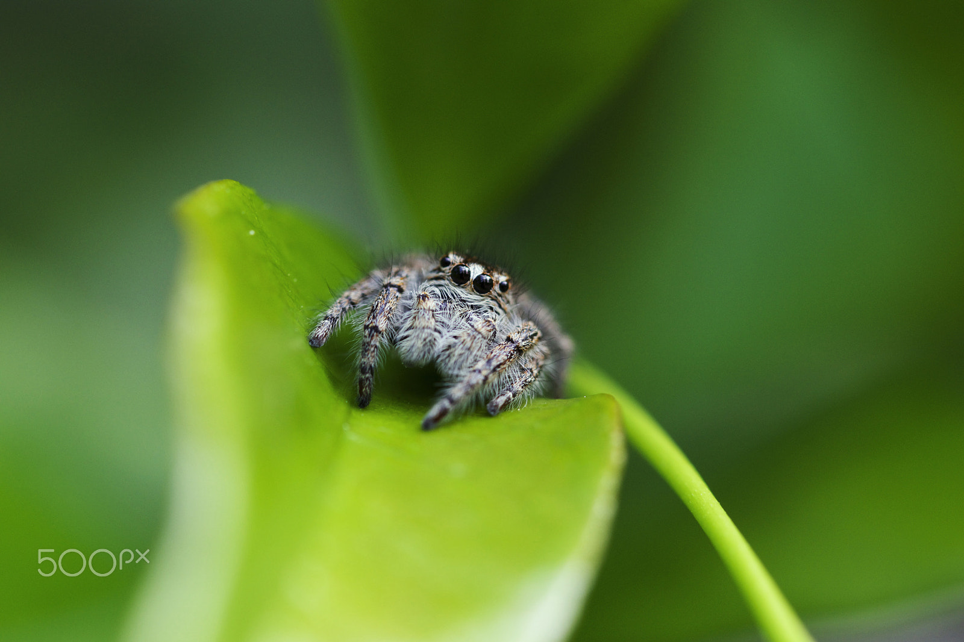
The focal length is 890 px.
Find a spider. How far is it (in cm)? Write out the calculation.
Pixel: (455, 333)
Edge pixels: (335, 300), (567, 362)
Apparent span = √((567 - 335)² + (362 - 300)²) = 240 px
Actual span ≈ 1.1 cm
Distance = focal length × actual span / apparent span = 890 × 1.1 / 240 = 4.1 cm
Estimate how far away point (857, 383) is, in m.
0.06
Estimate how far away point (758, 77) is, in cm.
5.7
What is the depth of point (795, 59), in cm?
5.6
